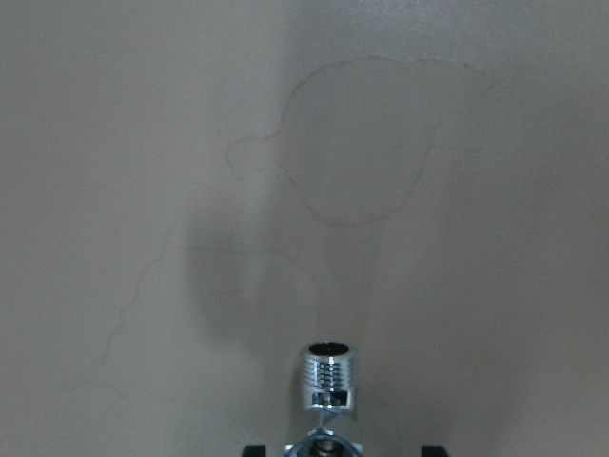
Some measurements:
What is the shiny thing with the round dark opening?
A threaded metal fitting
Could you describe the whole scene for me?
A shiny silver metal piece with a ridged, hollow end sits near the bottom of the view on a plain grey surface. The surface has thin, wandering lines and some soft shadows on it. Two small dark tips, probably the gripper's, show at the bottom edge.
Distance of the pipe at column 330, row 377 from the lens? A rough figure will do.
The distance from the camera to the pipe at column 330, row 377 is 0.15 m.
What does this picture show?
It shows a small chrome-coloured threaded part near the bottom of a grey surface marked with faint lines.
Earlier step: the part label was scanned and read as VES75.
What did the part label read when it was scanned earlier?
The part label read VES75.
From this vantage point, how far off is pixel column 155, row 389? A rough figure will do.
The camera is separated from pixel column 155, row 389 by 0.20 m.
